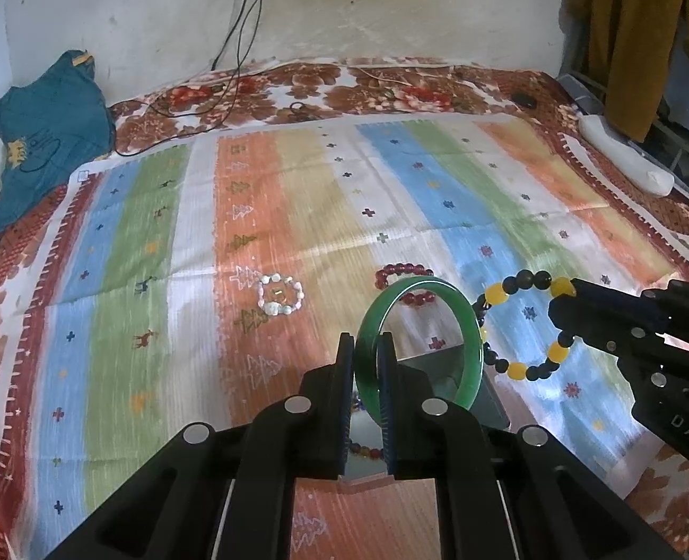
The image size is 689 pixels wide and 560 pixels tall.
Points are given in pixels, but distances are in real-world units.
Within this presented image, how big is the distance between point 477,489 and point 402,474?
2.0 centimetres

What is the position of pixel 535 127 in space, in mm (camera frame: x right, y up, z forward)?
(553, 443, 755)

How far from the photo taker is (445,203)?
1.702ft

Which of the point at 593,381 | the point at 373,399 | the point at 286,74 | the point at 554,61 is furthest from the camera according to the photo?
the point at 554,61

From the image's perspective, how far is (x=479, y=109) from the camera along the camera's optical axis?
823 mm

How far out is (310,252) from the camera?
0.435 m

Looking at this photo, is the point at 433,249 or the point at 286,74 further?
the point at 286,74

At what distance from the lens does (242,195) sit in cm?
51.4

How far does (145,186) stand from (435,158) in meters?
0.591

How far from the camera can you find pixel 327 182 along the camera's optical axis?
544mm

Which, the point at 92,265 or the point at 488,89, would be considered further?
the point at 488,89

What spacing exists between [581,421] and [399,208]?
402mm

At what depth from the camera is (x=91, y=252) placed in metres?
0.423

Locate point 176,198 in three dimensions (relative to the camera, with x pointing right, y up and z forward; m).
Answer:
(-0.297, 0.138, 0.505)

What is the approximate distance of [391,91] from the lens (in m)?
0.821

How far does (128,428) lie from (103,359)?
0.327 ft

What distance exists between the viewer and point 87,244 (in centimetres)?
43.4

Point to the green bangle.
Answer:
[420,339]
